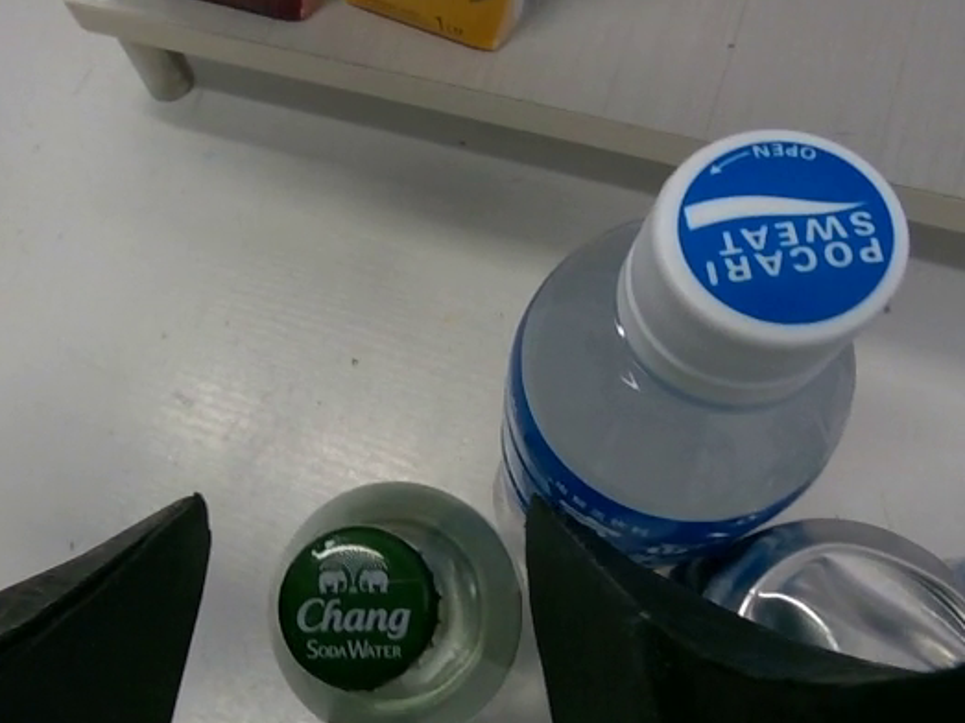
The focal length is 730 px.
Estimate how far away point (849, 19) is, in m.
0.250
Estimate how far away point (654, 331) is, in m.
0.097
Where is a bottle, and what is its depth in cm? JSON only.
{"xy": [679, 382], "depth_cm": 10.1}
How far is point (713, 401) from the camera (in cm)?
10.3
